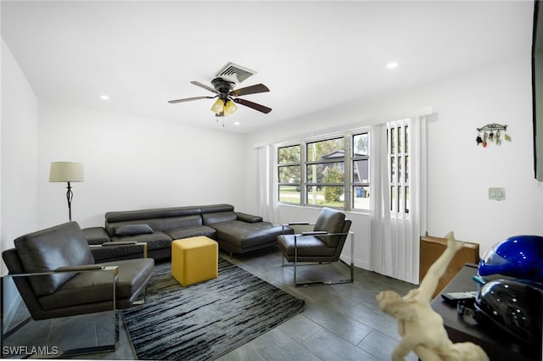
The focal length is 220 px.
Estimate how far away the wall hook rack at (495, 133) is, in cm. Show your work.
Edge pixels: (475, 141), (510, 136)
Physical size ≈ 36.8 cm
Size in the image = √((510 − 475)² + (141 − 136)²) = 35 px
Depth = focal length × physical size / size in the image = 220 × 36.8 / 35 = 231.3 cm
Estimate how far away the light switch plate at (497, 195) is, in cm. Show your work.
Edge pixels: (488, 194), (505, 194)
Physical size ≈ 17.6 cm
Size in the image = 505 − 488 = 17 px
Depth = focal length × physical size / size in the image = 220 × 17.6 / 17 = 227.8 cm
